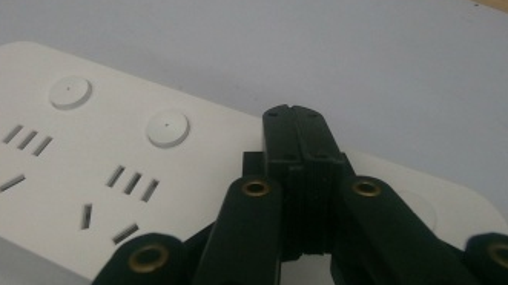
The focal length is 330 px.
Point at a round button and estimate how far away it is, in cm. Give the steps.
Location: (71, 91)
Endpoints: (49, 93), (89, 93)
Size in the image = 89 - 49 = 40 px
Real size ~ 1.4 cm
Depth = focal length * real size / size in the image = 330 * 1.4 / 40 = 11.5 cm
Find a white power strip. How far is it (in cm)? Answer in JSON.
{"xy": [85, 158], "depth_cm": 10.8}
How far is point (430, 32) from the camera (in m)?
0.196
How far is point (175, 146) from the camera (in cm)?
11.2
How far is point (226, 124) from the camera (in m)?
0.118
